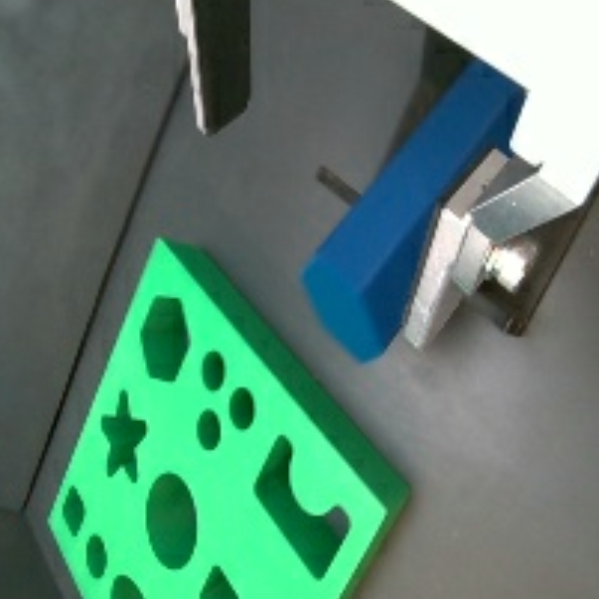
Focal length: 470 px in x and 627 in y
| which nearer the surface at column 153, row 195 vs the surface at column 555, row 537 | the surface at column 555, row 537 |
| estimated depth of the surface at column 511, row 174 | 101mm |
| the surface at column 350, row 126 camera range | 344mm |
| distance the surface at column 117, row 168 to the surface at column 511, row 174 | 402mm |
